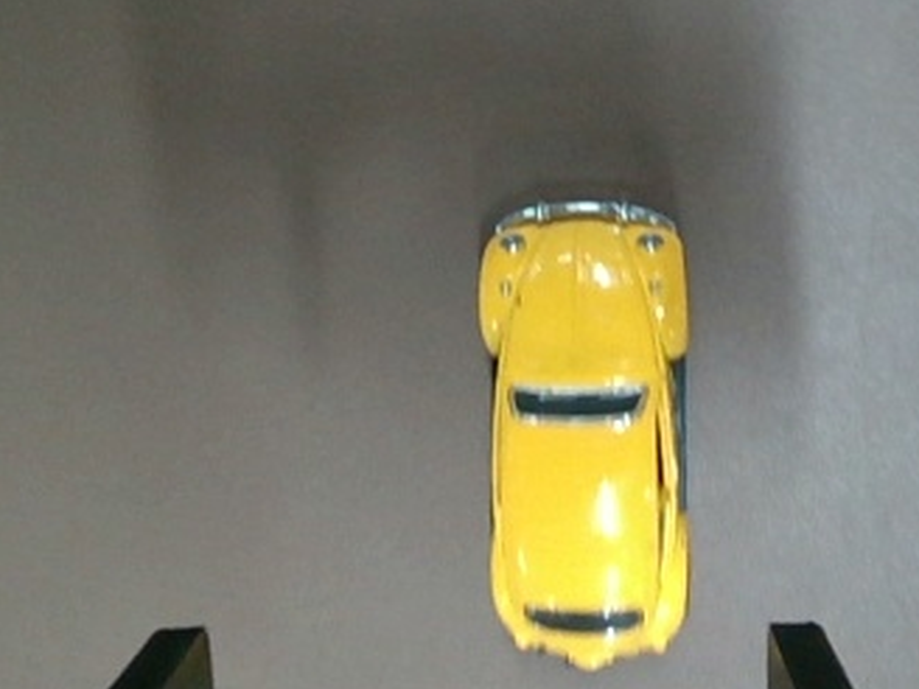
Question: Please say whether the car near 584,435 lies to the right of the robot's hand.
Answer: Yes

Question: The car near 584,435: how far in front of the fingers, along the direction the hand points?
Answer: Approx. 60 millimeters

